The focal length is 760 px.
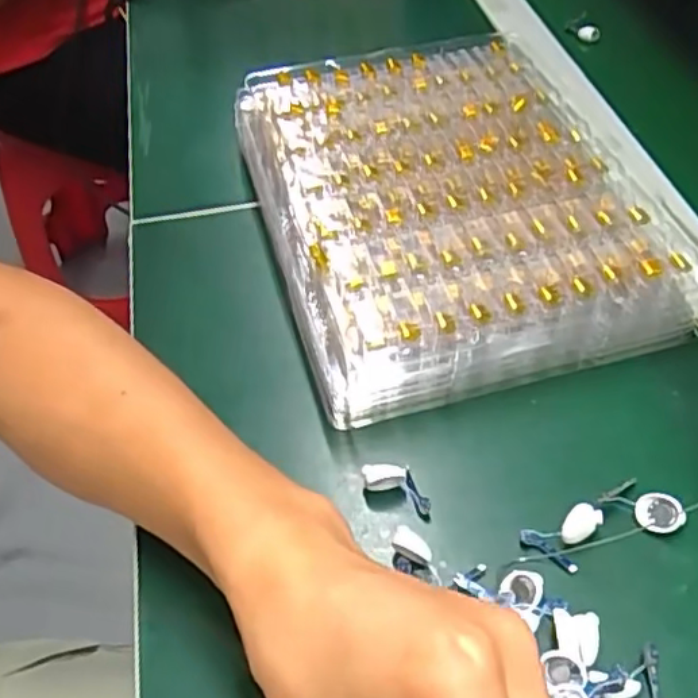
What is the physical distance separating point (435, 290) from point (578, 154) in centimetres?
15.0

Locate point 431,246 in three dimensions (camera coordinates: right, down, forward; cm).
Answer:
(4.3, -5.3, 39.2)

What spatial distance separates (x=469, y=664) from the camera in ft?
0.632

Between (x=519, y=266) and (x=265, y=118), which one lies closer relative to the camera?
(x=519, y=266)

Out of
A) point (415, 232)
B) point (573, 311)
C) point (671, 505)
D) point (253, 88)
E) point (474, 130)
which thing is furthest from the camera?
point (253, 88)

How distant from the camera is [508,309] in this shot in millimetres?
361

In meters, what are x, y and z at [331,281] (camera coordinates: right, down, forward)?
(-0.009, -0.033, 0.377)

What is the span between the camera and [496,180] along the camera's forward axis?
1.400ft

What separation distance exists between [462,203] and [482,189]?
0.016m

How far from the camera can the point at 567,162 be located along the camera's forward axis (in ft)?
1.447

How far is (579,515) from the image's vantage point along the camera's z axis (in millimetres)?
316

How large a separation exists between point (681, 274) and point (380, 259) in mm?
149

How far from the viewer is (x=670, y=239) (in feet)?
1.262

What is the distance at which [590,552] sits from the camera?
0.314 metres

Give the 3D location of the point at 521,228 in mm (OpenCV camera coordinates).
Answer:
(90, -63, 396)

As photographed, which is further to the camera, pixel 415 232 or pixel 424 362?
pixel 415 232

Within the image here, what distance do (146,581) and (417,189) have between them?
0.250m

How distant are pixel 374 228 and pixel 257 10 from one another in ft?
1.368

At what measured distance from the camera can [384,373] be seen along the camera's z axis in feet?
1.162

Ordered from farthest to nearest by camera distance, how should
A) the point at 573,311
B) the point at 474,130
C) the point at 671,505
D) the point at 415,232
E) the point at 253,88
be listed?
the point at 253,88
the point at 474,130
the point at 415,232
the point at 573,311
the point at 671,505

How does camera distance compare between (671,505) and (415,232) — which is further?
(415,232)

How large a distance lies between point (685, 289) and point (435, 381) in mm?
134

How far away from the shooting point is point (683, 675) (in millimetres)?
294
